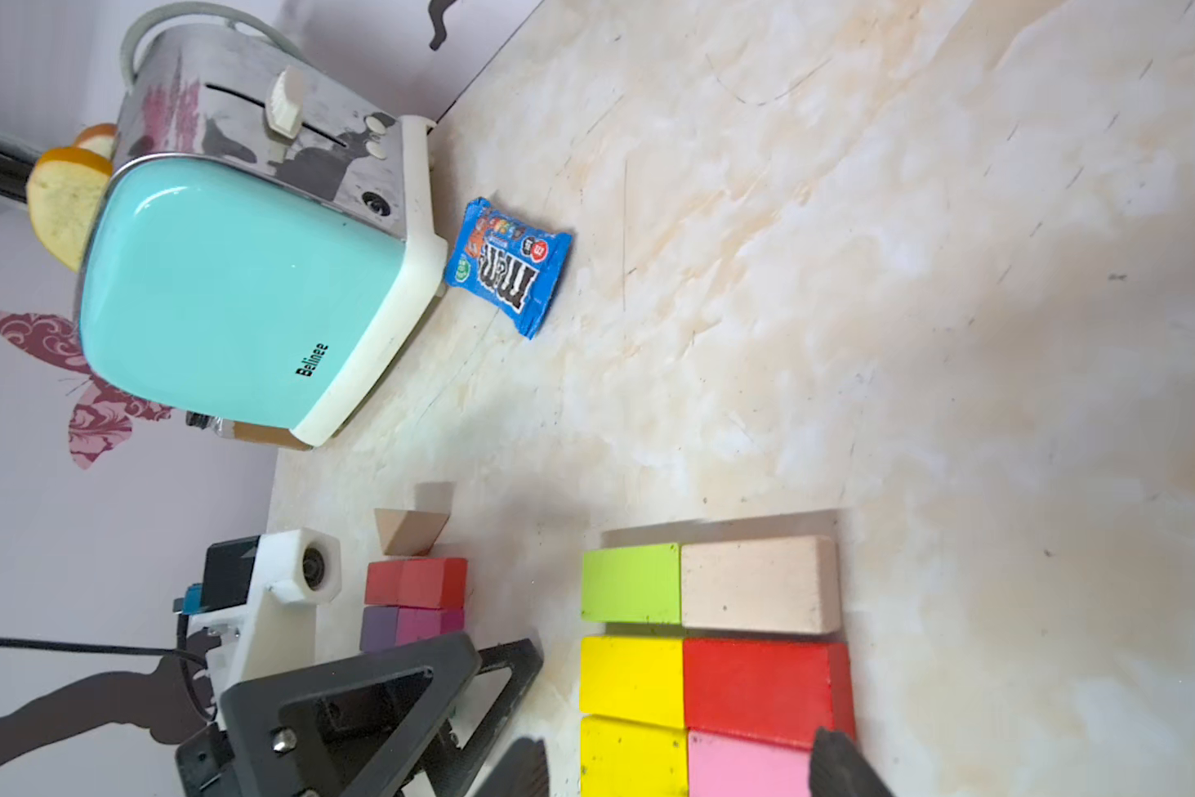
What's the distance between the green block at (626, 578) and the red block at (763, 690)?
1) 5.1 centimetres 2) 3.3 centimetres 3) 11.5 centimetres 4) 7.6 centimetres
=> 4
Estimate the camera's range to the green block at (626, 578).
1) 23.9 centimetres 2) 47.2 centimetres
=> 1
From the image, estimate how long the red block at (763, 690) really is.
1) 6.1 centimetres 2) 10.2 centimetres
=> 1
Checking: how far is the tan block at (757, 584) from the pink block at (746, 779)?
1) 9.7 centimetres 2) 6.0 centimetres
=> 2
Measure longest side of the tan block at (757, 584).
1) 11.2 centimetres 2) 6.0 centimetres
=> 2
